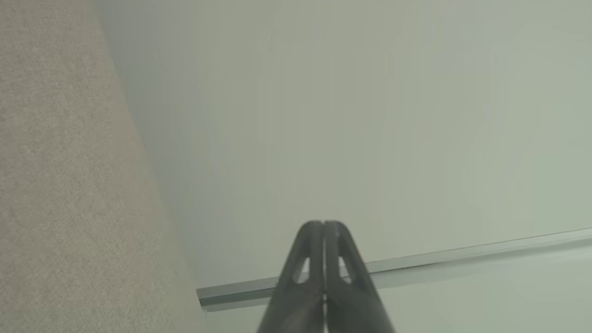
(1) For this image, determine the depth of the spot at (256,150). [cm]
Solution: That's 71.4 cm.
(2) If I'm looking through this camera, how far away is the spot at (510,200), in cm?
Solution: About 74.7 cm from the camera.
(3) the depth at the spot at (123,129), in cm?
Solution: About 38.4 cm.
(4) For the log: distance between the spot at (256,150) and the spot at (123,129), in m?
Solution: About 0.343 m apart.
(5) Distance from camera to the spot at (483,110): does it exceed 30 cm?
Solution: yep
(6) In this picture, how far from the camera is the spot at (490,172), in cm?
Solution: Maybe 72.8 cm.
